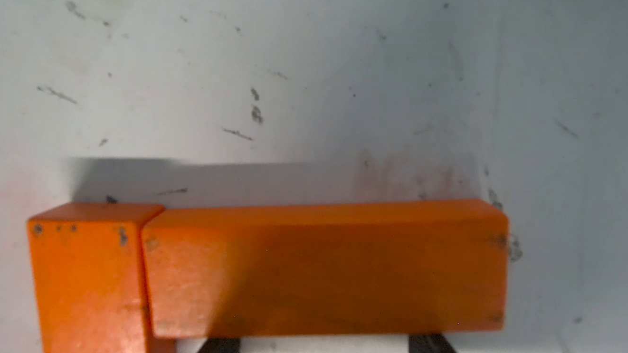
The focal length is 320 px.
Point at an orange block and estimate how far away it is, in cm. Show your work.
Pixel: (401, 266)
Edges: (146, 276), (506, 265)
Size in the image = √((506 - 146)² + (276 - 265)²) = 360 px
Real size ≈ 8.8 cm
Distance from the camera = focal length · real size / size in the image = 320 · 8.8 / 360 = 7.8 cm
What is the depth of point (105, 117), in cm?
9.0
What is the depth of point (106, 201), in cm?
9.4
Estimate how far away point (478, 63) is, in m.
0.086
